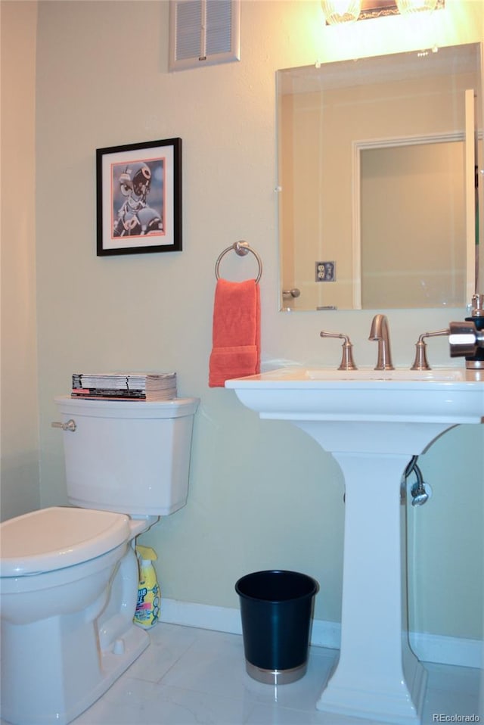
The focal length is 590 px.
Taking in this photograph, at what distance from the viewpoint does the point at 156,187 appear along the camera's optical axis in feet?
6.35

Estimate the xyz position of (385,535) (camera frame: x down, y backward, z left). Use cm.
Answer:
(42, -144, -35)

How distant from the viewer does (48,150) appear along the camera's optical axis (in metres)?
2.09

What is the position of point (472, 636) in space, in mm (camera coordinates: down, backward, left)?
(767, -1655, -646)

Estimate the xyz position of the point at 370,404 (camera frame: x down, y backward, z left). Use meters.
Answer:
(0.09, -1.23, -0.27)

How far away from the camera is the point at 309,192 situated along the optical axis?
5.83ft

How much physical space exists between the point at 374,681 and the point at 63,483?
1209 millimetres

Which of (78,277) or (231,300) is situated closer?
(231,300)

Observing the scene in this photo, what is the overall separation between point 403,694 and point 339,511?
1.65 feet

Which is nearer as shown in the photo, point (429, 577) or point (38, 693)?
point (38, 693)

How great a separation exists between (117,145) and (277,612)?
155 cm

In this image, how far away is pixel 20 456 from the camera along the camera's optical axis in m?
2.03

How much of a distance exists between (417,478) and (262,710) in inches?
28.5

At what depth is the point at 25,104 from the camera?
206cm

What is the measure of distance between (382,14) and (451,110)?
14.0 inches

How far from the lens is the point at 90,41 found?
6.65 ft

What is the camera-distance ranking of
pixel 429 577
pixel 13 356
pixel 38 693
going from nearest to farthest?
1. pixel 38 693
2. pixel 429 577
3. pixel 13 356

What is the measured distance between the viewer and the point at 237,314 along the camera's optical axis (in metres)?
1.74

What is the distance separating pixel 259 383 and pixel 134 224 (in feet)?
3.08

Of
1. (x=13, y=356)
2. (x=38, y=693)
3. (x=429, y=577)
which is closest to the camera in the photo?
(x=38, y=693)

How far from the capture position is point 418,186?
5.50ft

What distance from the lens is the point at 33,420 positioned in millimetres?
2100

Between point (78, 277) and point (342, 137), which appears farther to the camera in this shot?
point (78, 277)
